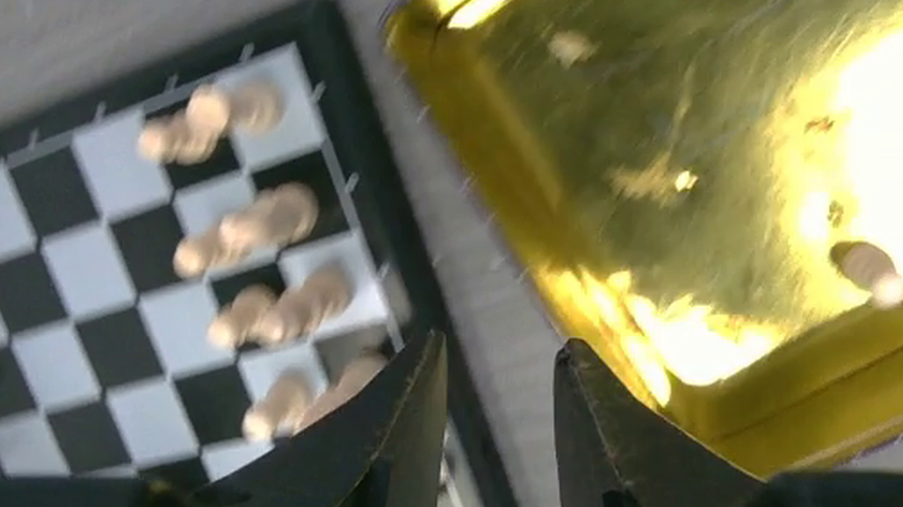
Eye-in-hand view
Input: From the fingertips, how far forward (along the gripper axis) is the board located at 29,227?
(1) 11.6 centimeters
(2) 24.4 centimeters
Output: (1) 11.6 centimeters
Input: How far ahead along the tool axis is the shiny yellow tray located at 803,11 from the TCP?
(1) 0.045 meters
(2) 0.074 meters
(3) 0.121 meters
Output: (3) 0.121 meters
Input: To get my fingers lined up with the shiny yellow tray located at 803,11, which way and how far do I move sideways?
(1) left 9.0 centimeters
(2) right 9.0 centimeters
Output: (2) right 9.0 centimeters
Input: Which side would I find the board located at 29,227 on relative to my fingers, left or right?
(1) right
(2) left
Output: (2) left
